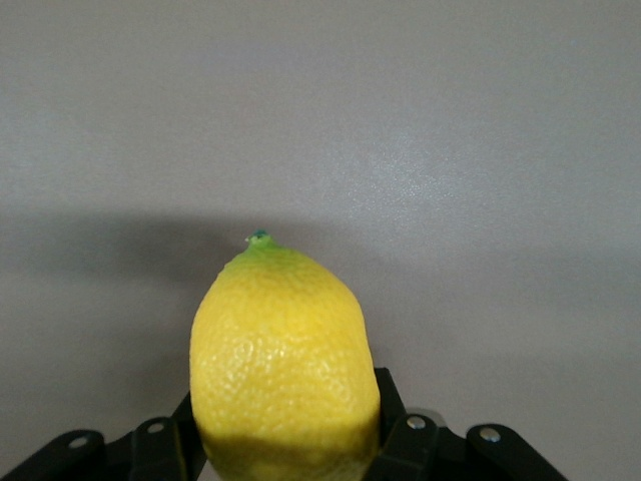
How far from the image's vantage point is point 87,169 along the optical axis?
175 millimetres

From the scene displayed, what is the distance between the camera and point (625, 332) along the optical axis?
19.5 cm

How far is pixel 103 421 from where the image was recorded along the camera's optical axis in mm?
183

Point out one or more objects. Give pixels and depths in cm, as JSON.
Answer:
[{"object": "lemon", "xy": [285, 376], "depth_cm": 10.7}]

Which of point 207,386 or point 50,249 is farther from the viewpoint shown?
point 50,249

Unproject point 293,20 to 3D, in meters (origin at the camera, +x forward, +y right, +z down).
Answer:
(0.175, -0.013, -0.101)

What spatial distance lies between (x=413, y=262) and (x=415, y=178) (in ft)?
0.130

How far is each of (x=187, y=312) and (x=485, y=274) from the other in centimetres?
14.4

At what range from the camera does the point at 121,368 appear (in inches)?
7.16

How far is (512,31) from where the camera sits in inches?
7.11

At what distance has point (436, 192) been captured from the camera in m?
0.184

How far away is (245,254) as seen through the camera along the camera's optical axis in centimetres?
13.7

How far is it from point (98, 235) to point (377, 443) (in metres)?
0.148

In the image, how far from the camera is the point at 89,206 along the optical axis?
0.176 metres

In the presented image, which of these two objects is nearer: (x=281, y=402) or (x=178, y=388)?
(x=281, y=402)

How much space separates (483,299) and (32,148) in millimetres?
221

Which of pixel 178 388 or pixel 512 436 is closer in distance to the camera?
pixel 512 436

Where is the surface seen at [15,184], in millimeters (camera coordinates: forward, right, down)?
(173, -139, -26)
